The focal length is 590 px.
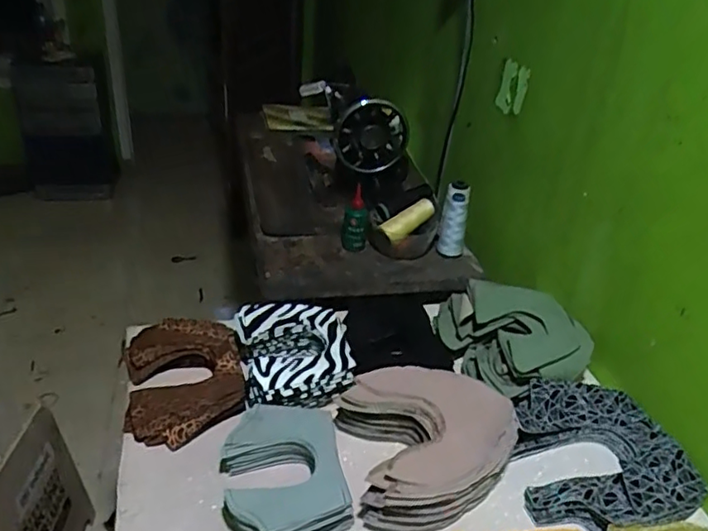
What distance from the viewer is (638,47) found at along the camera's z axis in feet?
2.315

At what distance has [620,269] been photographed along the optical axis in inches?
29.05

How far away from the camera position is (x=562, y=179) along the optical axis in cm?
86.9

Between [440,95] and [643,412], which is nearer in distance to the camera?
[643,412]

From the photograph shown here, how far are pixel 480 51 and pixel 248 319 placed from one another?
24.57 inches

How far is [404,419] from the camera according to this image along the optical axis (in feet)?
2.190

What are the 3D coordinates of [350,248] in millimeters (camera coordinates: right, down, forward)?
(-7, -30, 1043)

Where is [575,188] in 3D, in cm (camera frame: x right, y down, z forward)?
(30.7, -10.6, 82.5)

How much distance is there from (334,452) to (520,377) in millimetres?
248

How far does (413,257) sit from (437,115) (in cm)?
34.4

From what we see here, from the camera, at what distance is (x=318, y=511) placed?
0.564 metres

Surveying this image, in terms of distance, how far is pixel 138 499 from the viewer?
0.608 meters

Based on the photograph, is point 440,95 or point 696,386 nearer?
point 696,386

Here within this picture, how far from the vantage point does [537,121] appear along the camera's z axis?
943 millimetres

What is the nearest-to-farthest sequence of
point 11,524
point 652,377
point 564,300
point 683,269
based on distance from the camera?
1. point 683,269
2. point 652,377
3. point 564,300
4. point 11,524

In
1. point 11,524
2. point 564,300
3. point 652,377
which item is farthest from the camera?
point 11,524

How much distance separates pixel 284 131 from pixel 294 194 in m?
0.338

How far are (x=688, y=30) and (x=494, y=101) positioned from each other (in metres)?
0.429

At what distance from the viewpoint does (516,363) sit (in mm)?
718

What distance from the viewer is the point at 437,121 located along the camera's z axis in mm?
1188

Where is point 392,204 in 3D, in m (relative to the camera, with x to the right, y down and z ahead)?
(0.067, -0.105, 1.029)

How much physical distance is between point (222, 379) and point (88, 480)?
916 mm
